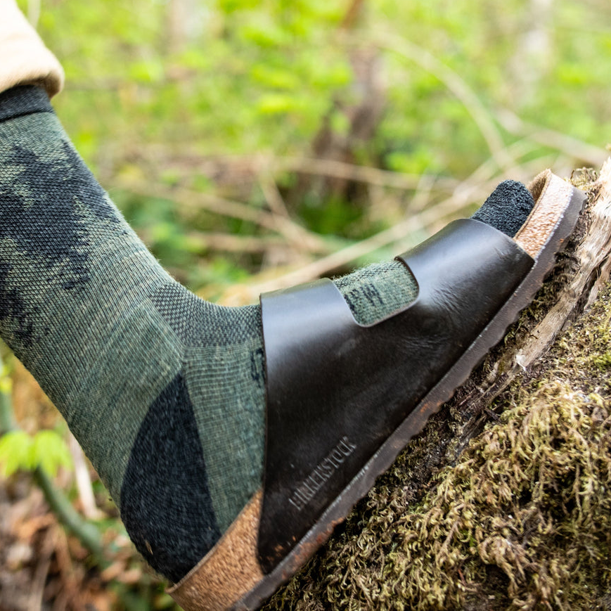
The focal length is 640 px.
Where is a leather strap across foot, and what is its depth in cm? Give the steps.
Position in the image: (365, 369)
Edges: (258, 552), (490, 226)
Apparent span = sqrt((490 - 258)^2 + (552 - 226)^2) = 400 px
True span: about 18.2 cm
Distance from the camera = focal length * true span / apparent span = 640 * 18.2 / 400 = 29.1 cm
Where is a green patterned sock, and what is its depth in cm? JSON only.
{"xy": [100, 316], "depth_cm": 29.9}
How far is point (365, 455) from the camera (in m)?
0.287
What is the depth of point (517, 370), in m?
0.295
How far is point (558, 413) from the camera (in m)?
0.265
